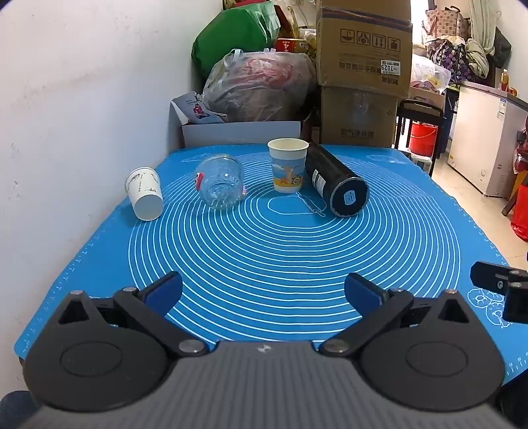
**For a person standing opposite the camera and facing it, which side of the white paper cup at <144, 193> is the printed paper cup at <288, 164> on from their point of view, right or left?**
Left.

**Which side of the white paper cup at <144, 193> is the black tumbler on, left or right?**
Right.

